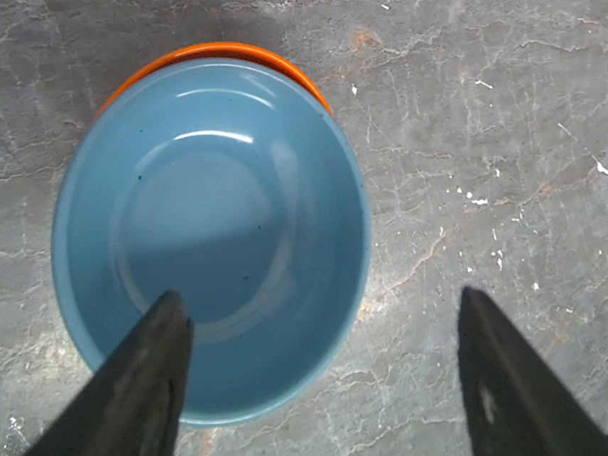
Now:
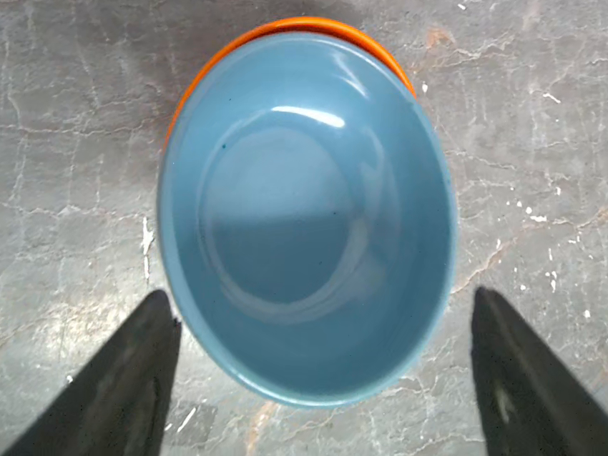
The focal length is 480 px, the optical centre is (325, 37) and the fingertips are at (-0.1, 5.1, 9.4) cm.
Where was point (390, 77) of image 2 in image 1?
[300, 91]
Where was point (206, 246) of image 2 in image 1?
[121, 280]
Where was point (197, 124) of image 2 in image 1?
[100, 161]
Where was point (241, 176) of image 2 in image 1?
[159, 204]
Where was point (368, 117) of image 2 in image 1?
[282, 131]
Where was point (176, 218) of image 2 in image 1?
[73, 261]
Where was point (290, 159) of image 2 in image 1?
[211, 180]
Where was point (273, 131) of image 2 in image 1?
[192, 156]
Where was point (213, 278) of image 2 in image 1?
[131, 309]
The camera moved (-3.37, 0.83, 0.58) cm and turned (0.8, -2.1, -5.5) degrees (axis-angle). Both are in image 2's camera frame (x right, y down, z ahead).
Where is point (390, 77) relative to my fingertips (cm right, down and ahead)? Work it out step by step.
In image 1: (300, 91)
Lens distortion: small
With the camera's turn undone = (300, 91) rotated by (-0.8, 2.1, 5.5) degrees = (312, 96)
Parallax in x = 312 - 390 = -78 px
Pixels from centre = 312 - 325 = -13 px
Depth = (focal length × move right - pixels from centre × move ahead) / parallax = (480 × (-3.37) - (-13) × 0.58) / (-78) = (-1617.6 - (-7.54)) / (-78) = -1610.06 / (-78) = 20.6 cm
Right of the camera = (x - centre x) × depth / focal length = (390 - 325) × 20.6 / 480 = 2.8 cm
Down from the camera = (y - centre y) × depth / focal length = (77 - 37) × 20.6 / 480 = 1.7 cm
From the fingertips = (right, down, depth) - fingertips = (2.8, 1.7, 20.6) - (-0.1, 5.1, 9.4) = (2.9, -3.4, 11.2) cm
Would closing now pinch that exact spot? no
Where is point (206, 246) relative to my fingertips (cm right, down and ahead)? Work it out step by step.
In image 1: (121, 280)
Lens distortion: small
With the camera's turn undone = (121, 280) rotated by (-0.8, 2.1, 5.5) degrees = (118, 265)
Parallax in x = 118 - 206 = -88 px
Pixels from centre = 118 - 325 = -207 px
Depth = (focal length × move right - pixels from centre × move ahead) / parallax = (480 × (-3.37) - (-207) × 0.58) / (-88) = (-1617.6 - (-120.06)) / (-88) = -1497.54 / (-88) = 17.0 cm
Right of the camera ≈ -4.2 cm
Down from the camera ≈ 6.9 cm
From the fingertips = (right, down, depth) - fingertips = (-4.2, 6.9, 17.0) - (-0.1, 5.1, 9.4) = (-4.1, 1.8, 7.6) cm
Would closing now pinch that exact spot? no
